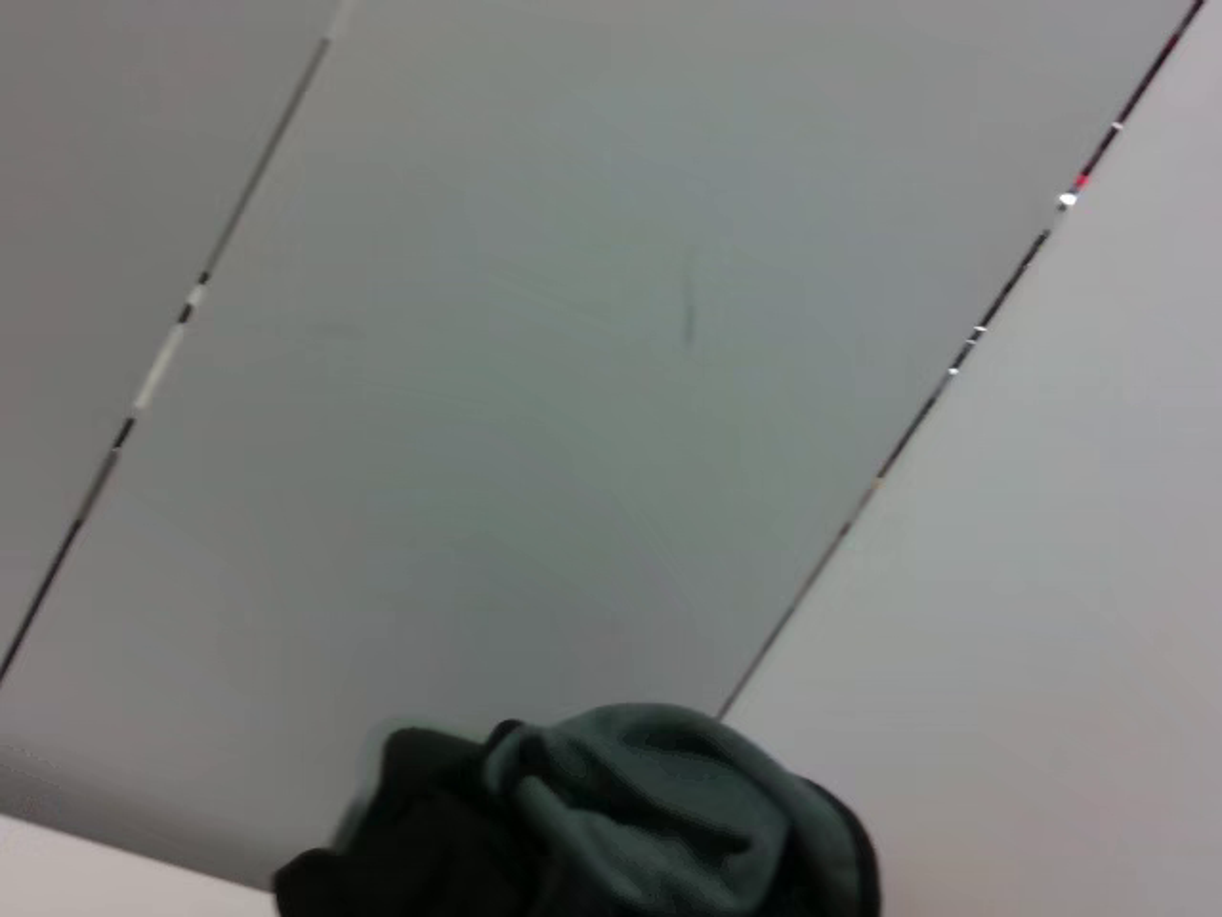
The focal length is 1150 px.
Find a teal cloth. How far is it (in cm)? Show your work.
Location: (676, 816)
Opposite edges: (518, 810), (837, 810)
Span in pixels = 837 - 518 = 319 px
Physical span ≈ 14.3 cm
Depth = focal length · physical span / span in pixels = 1150 · 14.3 / 319 = 51.6 cm
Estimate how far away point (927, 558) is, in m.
0.651
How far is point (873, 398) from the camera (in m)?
0.687
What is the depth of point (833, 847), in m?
0.500
